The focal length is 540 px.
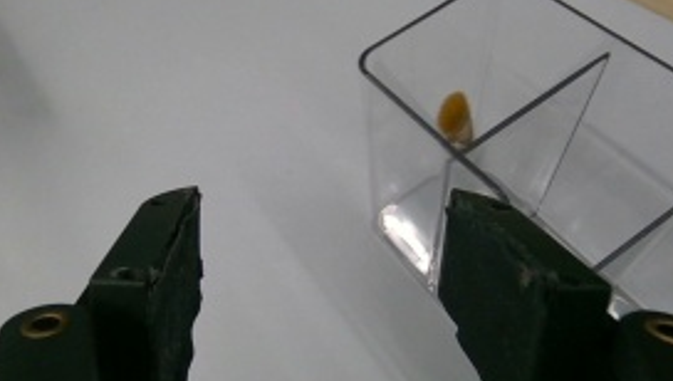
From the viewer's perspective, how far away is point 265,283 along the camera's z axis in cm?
24.0

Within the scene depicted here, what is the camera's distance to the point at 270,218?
0.257 meters

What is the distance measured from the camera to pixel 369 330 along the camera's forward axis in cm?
22.6

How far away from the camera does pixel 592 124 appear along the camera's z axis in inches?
7.42

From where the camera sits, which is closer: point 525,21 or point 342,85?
point 525,21

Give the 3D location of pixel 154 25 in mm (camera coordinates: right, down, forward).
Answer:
(-120, -108, 340)

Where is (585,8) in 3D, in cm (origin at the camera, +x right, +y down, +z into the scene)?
(13.4, -9.9, 31.0)

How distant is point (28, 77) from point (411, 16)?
24.5 centimetres

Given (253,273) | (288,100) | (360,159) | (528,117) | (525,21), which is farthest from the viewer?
(288,100)

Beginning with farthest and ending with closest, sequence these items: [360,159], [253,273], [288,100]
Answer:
1. [288,100]
2. [360,159]
3. [253,273]

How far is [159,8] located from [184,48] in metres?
0.047

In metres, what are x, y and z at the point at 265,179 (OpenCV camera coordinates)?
(-0.036, -0.006, 0.269)

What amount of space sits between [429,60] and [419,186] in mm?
42

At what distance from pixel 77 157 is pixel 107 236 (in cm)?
5.9

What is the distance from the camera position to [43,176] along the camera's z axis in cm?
28.4

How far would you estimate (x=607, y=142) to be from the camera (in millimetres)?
189

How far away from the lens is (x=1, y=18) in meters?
0.364

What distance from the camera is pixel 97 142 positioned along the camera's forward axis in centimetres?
29.3

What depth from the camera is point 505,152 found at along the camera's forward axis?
6.64 inches

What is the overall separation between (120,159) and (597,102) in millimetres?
227

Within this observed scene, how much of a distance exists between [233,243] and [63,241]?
9.2 cm

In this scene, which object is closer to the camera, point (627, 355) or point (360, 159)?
point (627, 355)

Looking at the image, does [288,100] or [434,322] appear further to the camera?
[288,100]
